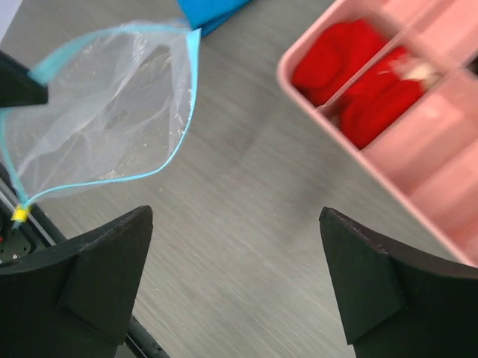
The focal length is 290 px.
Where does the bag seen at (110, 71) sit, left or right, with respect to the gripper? Left.
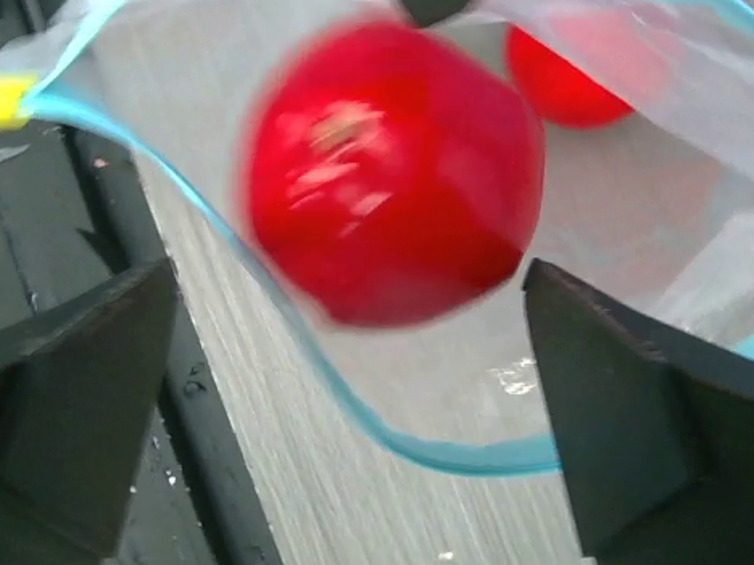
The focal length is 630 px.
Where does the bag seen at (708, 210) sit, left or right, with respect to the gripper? Right.
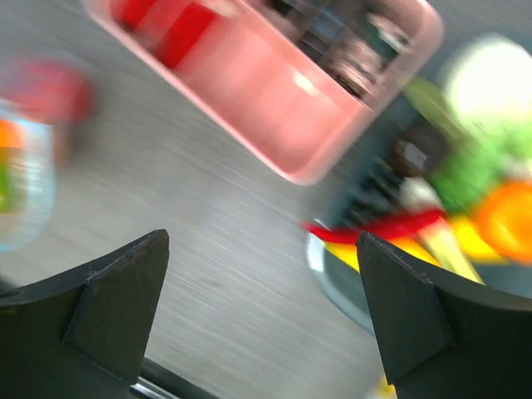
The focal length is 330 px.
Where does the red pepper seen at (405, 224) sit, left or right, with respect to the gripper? Right.
